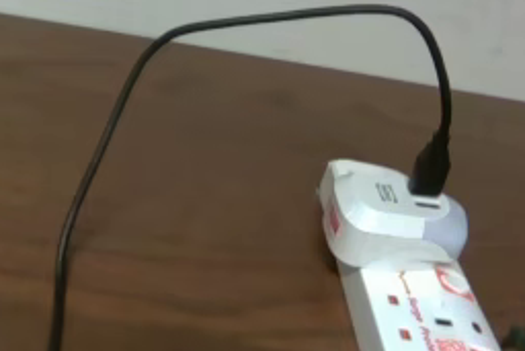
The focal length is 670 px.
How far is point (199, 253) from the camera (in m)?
0.367
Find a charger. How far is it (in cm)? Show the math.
Position in the image: (394, 230)
Edge pixels: (360, 347), (483, 315)
Size in the image = √((483 − 360)² + (347 − 315)²) = 127 px
Actual size ≈ 6.1 cm
Depth = focal length × actual size ÷ size in the image = 670 × 6.1 ÷ 127 = 32.2 cm
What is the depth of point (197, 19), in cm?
62.0
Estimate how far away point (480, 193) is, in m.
0.453
